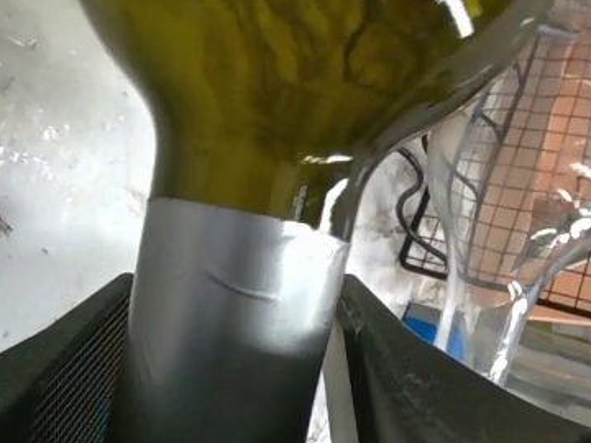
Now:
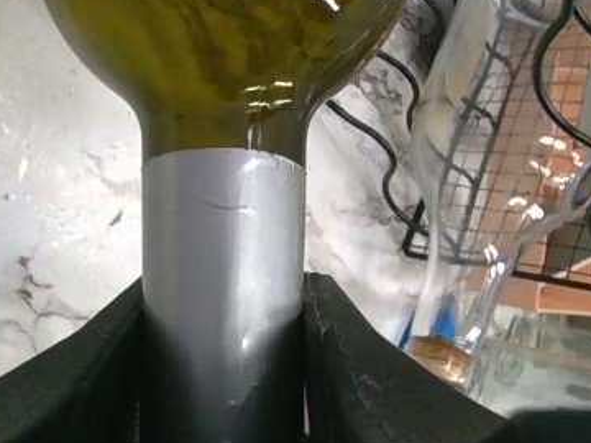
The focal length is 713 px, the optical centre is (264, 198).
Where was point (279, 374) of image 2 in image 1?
moved
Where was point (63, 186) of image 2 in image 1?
[104, 231]
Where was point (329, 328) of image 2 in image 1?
on the gripper
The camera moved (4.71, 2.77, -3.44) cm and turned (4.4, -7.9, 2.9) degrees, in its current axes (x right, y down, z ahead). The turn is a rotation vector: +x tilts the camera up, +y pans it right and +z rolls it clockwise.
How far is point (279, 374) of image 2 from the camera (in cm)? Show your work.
In image 1: it moved, so can't triangulate
Depth by eye ≈ 11.4 cm
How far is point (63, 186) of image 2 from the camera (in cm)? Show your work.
In image 1: (104, 231)
Lens distortion: small
Corrected for the turn = (104, 231) rotated by (-4.4, 7.9, -2.9) degrees = (207, 290)
Parallax in x = 207 - 63 = 144 px
Pixels from centre = 207 - 264 = -57 px
Depth = (focal length · move right - pixels from centre · move ahead) / parallax = (713 · 4.71 - (-57) · (-3.44)) / 144 = (3358.23 - 196.08) / 144 = 3162.15 / 144 = 22.0 cm
